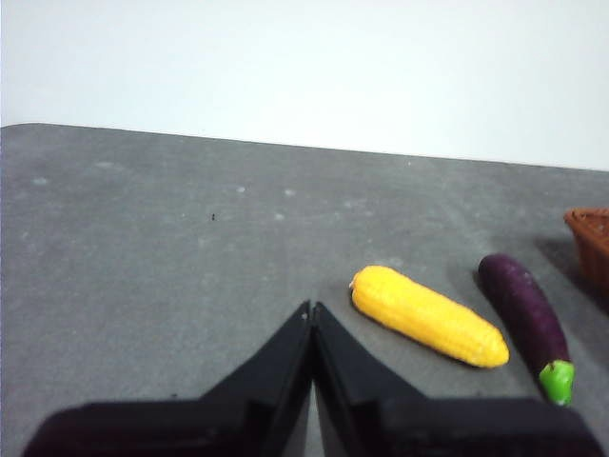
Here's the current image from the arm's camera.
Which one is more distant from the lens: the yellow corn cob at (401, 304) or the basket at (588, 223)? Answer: basket
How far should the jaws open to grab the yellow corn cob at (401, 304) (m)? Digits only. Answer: 0.043
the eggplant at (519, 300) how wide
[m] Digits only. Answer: 0.041
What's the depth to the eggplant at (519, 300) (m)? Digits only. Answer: 0.377
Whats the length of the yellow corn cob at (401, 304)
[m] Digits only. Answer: 0.135
